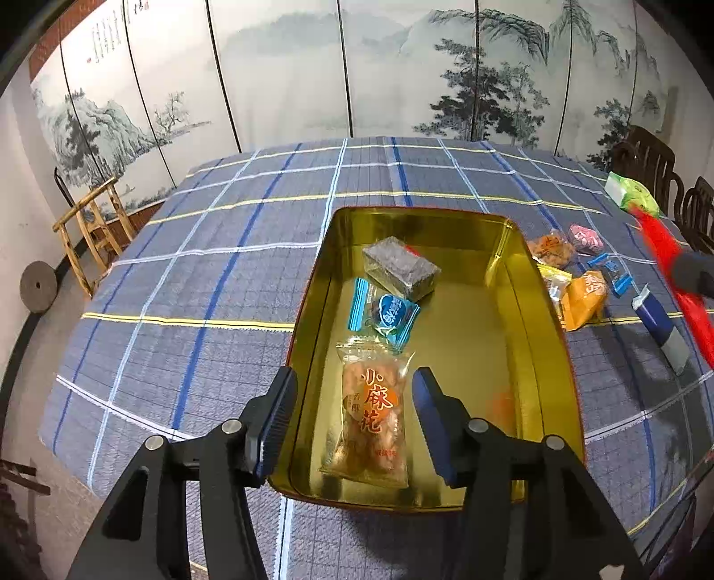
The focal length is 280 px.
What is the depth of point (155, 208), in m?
1.238
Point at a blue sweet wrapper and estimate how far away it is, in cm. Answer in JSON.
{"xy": [385, 312], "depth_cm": 19.8}
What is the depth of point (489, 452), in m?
0.062
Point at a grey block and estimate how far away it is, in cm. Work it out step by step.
Location: (400, 267)
Endpoints: (366, 246), (431, 291)
Size in the image = sqrt((431 - 366)**2 + (291 - 246)**2) = 79 px
Real size ~ 6.8 cm
Distance = focal length * real size / size in the image = 280 * 6.8 / 79 = 24.1 cm
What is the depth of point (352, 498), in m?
0.140
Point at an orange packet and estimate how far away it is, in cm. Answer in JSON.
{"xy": [582, 299], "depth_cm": 19.4}
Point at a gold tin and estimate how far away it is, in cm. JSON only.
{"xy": [546, 357], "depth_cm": 16.3}
